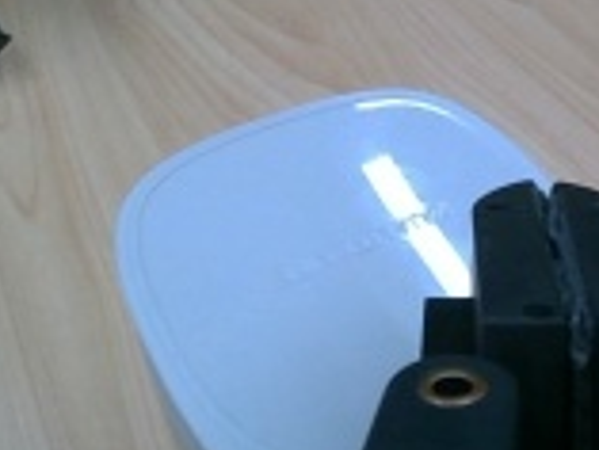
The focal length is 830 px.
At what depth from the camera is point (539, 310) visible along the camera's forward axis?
7.9 centimetres

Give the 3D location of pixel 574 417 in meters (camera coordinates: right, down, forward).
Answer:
(0.027, 0.019, 0.078)

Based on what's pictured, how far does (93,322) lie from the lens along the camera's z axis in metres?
0.280

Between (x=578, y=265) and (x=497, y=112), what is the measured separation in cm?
25.9

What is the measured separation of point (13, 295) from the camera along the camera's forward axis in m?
0.289

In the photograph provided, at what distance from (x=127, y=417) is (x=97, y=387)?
0.015 m

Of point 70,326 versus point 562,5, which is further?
point 562,5

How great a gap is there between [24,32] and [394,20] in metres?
0.160

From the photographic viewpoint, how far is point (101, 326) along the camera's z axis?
0.279 metres

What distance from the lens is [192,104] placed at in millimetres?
348

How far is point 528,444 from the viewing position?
3.07 inches

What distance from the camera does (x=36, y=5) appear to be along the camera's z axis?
399mm

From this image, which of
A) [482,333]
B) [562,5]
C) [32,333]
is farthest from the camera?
[562,5]

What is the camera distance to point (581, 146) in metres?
0.319

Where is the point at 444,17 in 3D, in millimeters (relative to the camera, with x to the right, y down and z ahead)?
(68, -97, 380)
